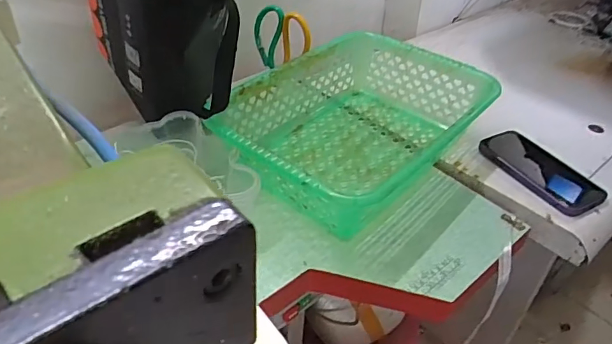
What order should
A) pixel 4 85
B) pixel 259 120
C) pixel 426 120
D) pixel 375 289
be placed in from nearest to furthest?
pixel 4 85 → pixel 375 289 → pixel 259 120 → pixel 426 120

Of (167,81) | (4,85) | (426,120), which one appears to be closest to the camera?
(4,85)

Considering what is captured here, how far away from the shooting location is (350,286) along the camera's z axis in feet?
1.754

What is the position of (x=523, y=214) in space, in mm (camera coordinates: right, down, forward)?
(283, 55, 628)

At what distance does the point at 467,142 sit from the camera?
2.378 feet

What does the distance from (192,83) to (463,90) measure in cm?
39.5

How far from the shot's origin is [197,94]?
0.599 m

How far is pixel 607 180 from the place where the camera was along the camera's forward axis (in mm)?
663

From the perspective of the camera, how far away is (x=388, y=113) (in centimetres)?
77.7

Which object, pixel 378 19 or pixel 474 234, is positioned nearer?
pixel 474 234

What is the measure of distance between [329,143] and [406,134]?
0.124 metres

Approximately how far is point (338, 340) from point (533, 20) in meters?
0.883

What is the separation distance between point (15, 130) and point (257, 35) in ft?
2.278

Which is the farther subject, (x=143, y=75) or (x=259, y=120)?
(x=259, y=120)

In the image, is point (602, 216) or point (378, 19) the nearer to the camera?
point (602, 216)

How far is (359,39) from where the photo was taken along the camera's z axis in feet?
2.511

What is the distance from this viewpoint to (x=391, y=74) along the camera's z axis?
787 millimetres

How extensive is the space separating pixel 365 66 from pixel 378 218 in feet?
1.065

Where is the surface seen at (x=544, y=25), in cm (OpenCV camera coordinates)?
(56.4, -34.7, 113.9)

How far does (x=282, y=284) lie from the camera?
20.27 inches

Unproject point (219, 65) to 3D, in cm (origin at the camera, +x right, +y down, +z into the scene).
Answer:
(-10.2, -12.6, 56.9)

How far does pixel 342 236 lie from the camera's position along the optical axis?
56.8 cm

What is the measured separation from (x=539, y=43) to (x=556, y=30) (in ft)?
0.380
